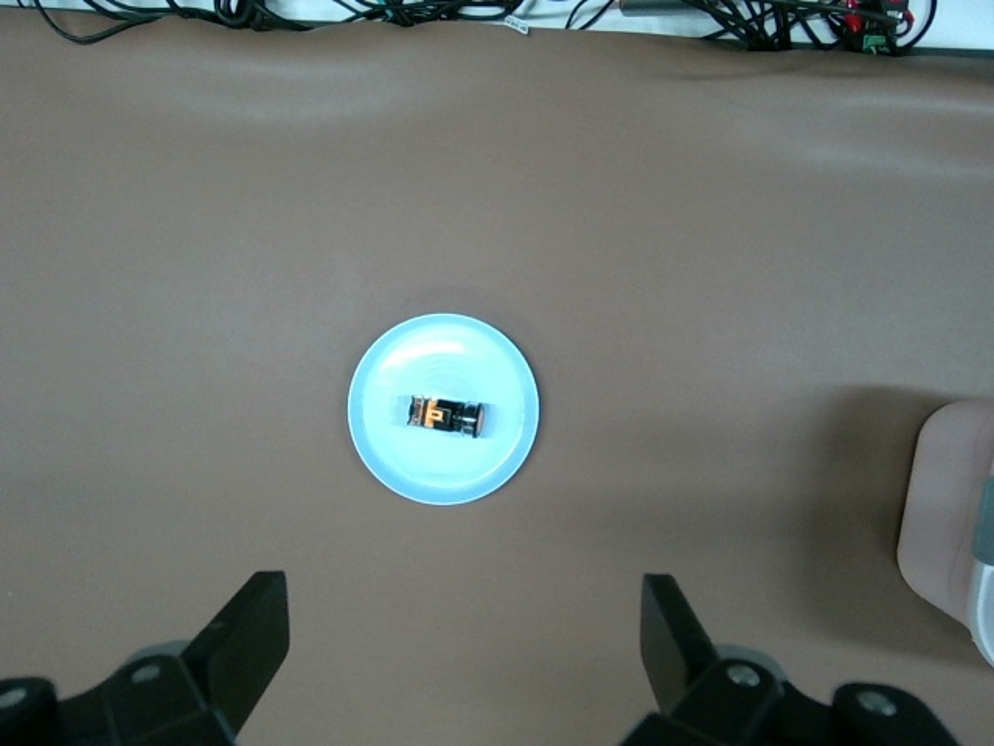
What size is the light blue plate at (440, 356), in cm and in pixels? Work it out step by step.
Actual span ≈ 18.5 cm
Opposite edges: (443, 314), (443, 504)
Span in the image = 504 − 314 = 190 px
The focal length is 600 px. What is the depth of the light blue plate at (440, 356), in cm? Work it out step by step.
Depth = focal length × actual span ÷ span in the image = 600 × 18.5 ÷ 190 = 58.4 cm
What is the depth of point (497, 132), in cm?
60.3
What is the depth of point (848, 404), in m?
0.591
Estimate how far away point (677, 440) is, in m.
0.596
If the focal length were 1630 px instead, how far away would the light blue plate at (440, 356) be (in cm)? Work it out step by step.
Depth = focal length × actual span ÷ span in the image = 1630 × 18.5 ÷ 190 = 158.7 cm
